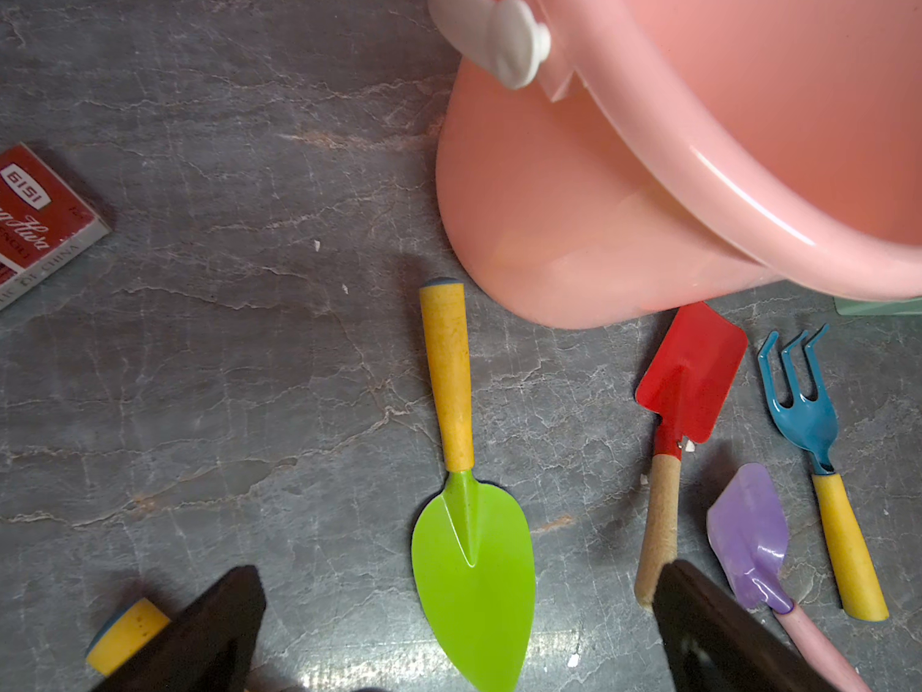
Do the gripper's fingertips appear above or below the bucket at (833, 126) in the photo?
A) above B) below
B
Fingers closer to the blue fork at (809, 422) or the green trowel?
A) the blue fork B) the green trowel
B
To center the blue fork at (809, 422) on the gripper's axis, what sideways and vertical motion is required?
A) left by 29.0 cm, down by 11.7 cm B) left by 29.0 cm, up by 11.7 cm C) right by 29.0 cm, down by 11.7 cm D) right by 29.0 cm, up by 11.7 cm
C
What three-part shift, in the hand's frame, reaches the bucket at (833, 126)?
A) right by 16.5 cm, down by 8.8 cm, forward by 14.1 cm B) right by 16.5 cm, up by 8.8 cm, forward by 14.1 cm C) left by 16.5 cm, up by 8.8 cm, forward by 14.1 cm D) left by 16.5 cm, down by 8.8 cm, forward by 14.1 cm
B
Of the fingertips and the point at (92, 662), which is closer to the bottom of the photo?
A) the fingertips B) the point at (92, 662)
B
